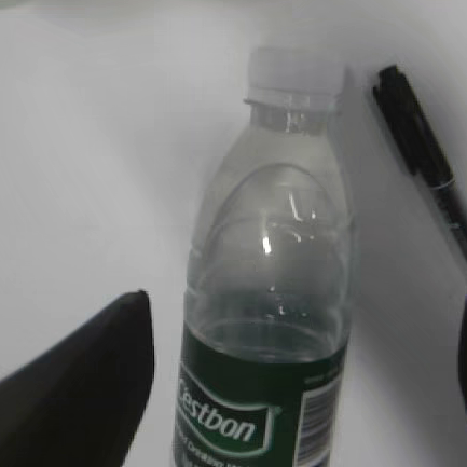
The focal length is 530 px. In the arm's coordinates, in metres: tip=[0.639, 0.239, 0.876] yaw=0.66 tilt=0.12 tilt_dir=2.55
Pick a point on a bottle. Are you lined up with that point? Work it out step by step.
Bottle: pixel (270, 272)
Where the gripper would land: (308, 259)
Gap right in the picture ~ -0.012 m
Gap up in the picture ~ -0.004 m
Picture right, in the arm's axes = (cos(yaw), sin(yaw)) = (cos(0.66), sin(0.66)) = (0.790, 0.613)
Picture up, in the arm's axes = (-sin(yaw), cos(yaw)) = (-0.613, 0.790)
Move = gap right * picture right + gap up * picture up = -0.012 * (0.790, 0.613) + (-0.004) * (-0.613, 0.790) = (-0.007, -0.011) m
New position = tip + move = (0.639, 0.239) + (-0.007, -0.011) = (0.632, 0.228) m
Distance to move = sqrt((-0.007)**2 + (-0.011)**2) = 0.013 m
Lined up (within 0.02 m)? 0.013 < 0.02, so yes
